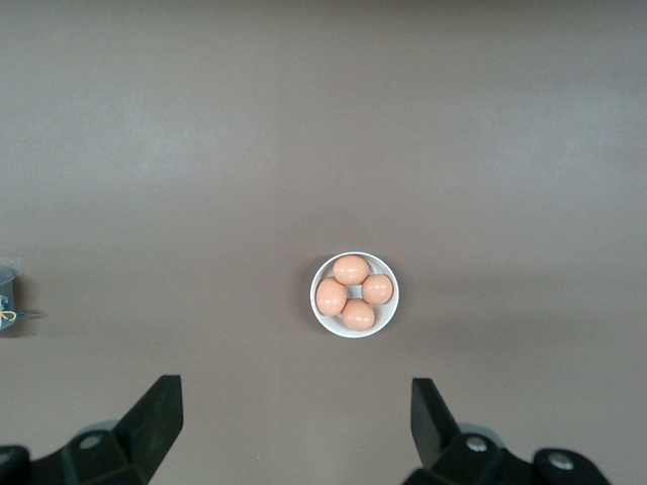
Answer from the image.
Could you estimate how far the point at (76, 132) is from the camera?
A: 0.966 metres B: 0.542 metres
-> B
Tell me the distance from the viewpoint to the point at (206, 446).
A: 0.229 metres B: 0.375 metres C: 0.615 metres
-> C
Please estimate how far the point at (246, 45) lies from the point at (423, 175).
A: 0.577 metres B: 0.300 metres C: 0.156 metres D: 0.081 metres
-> B
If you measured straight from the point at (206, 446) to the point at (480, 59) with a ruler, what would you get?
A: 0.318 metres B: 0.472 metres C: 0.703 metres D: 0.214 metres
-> C
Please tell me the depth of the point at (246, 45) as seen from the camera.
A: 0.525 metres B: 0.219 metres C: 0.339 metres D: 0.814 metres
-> A
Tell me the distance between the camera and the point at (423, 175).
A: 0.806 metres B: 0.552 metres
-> B
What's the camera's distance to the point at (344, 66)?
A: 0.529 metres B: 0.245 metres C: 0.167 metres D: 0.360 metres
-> A
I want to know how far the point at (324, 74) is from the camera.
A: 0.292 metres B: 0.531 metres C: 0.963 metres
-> B
